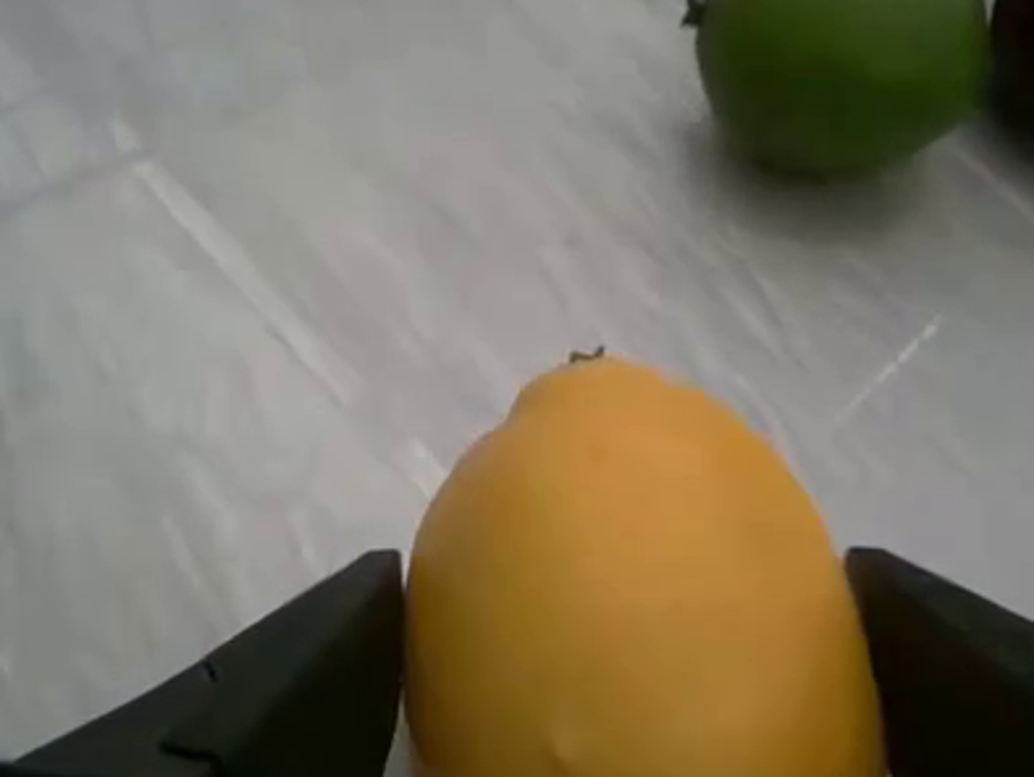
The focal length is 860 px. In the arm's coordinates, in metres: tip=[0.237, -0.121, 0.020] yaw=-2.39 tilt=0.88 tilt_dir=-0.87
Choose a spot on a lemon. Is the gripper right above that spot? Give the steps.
Lemon: pixel (644, 654)
Spot straight below the gripper: (627, 594)
Gap right in the picture ~ -0.002 m
Gap up in the picture ~ -0.014 m
Picture right, in the arm's axes = (cos(yaw), sin(yaw)) = (cos(-2.39), sin(-2.39)) = (-0.731, -0.683)
Picture up, in the arm's axes = (-sin(yaw), cos(yaw)) = (0.683, -0.731)
Move = gap right * picture right + gap up * picture up = -0.002 * (-0.731, -0.683) + (-0.014) * (0.683, -0.731) = (-0.008, 0.012) m
Goal = tip + move = (0.237, -0.121) + (-0.008, 0.012) = (0.229, -0.109) m
Length of the move = sqrt((-0.008)**2 + 0.012**2) = 0.014 m
Lined up (within 0.02 m)? 0.014 < 0.02, so yes
